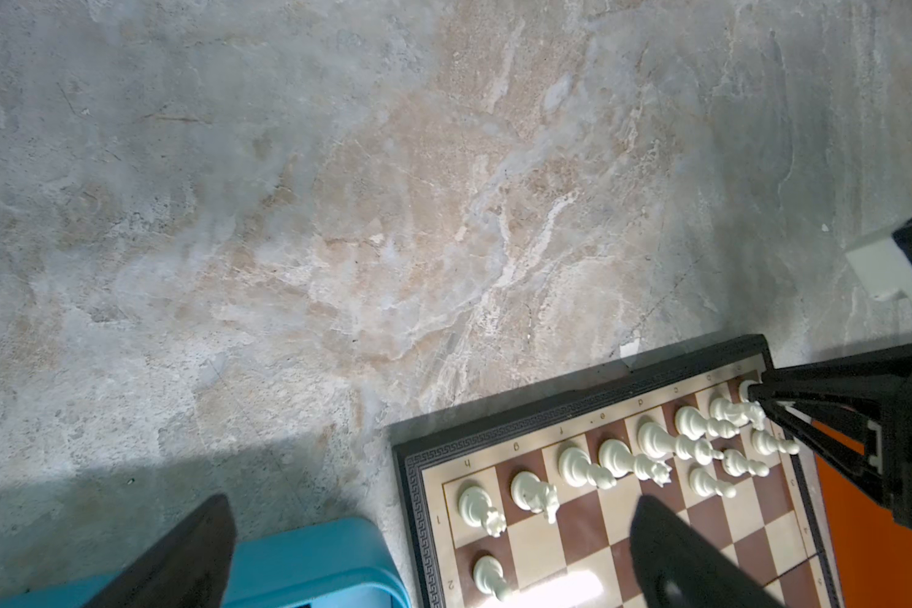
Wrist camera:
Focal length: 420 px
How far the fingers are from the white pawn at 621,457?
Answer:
19.3 cm
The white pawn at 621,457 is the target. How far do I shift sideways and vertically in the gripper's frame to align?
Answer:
11.4 cm right and 11.0 cm down
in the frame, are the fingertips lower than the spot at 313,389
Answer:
yes
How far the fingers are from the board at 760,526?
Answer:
31.3 cm
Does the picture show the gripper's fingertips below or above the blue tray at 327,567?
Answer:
above
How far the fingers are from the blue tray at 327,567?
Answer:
10.9 cm
